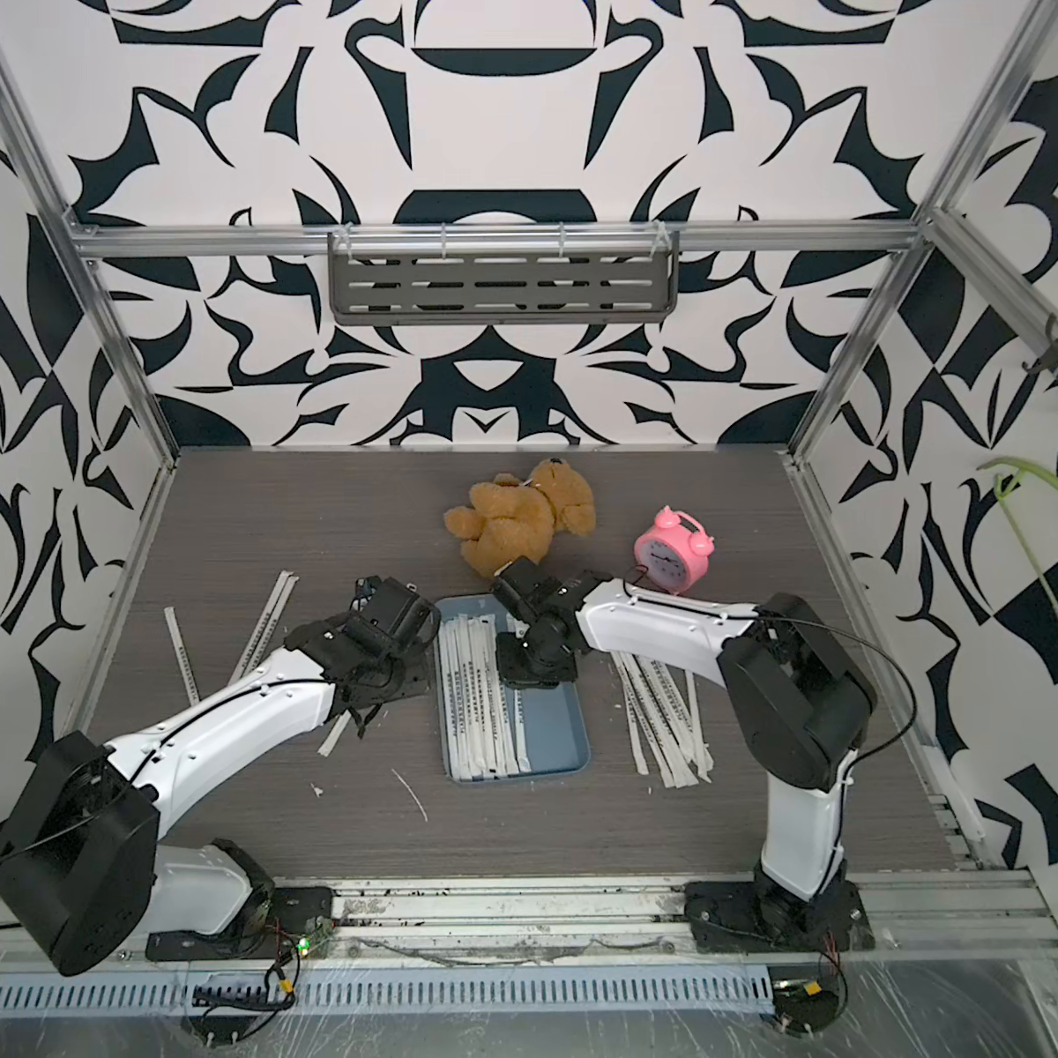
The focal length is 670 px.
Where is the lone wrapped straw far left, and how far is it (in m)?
(172, 621), 1.002 m
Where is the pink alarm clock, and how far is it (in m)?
(675, 542), 0.981 m
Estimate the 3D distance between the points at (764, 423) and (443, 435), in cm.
59.6
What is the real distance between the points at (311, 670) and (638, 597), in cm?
31.1
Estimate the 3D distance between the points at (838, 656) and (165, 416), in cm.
111.3
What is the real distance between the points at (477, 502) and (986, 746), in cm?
76.0
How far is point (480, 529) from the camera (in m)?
1.045
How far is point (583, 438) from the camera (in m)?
1.265
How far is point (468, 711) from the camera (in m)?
0.912
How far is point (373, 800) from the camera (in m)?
0.852
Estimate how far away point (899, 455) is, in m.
1.011
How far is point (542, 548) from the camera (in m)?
1.026
